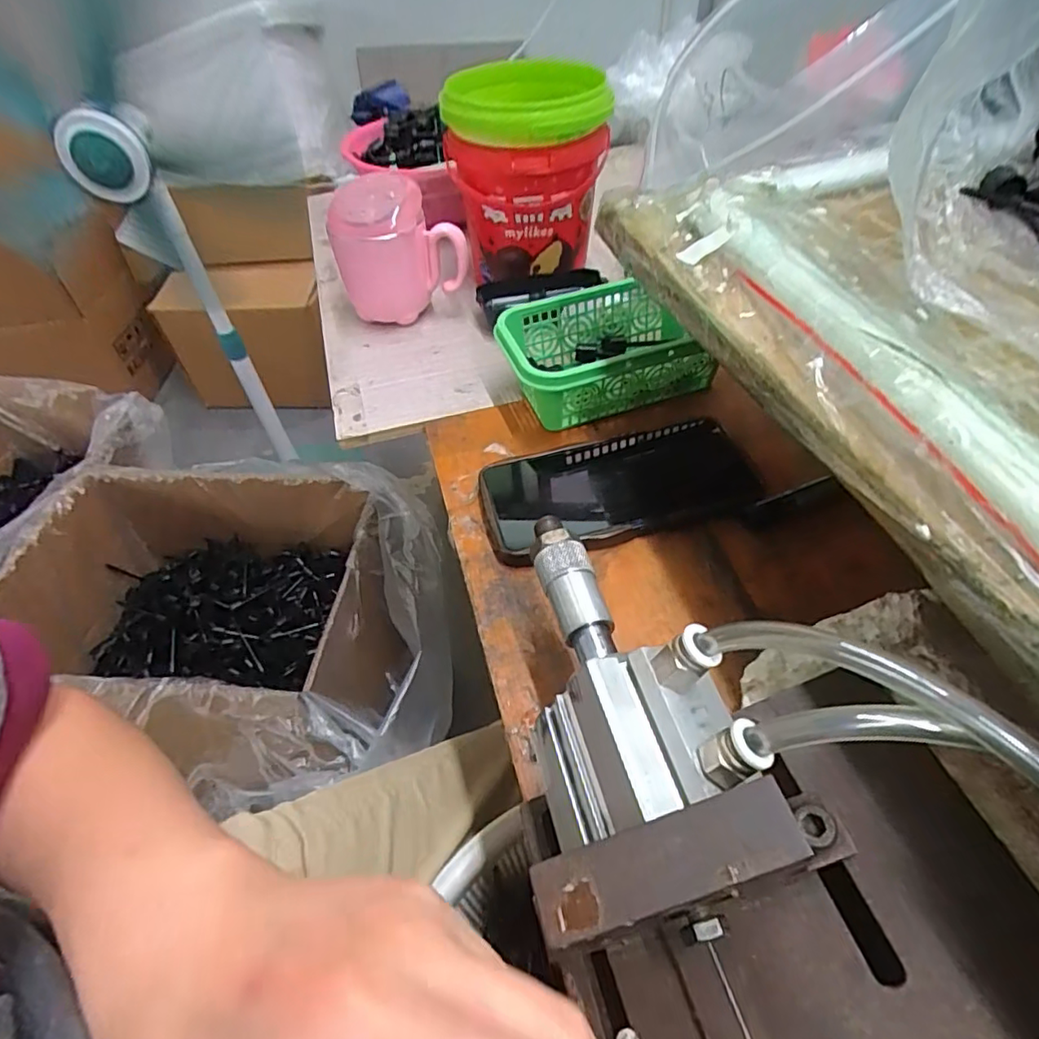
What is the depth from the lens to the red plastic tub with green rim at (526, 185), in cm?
51.4
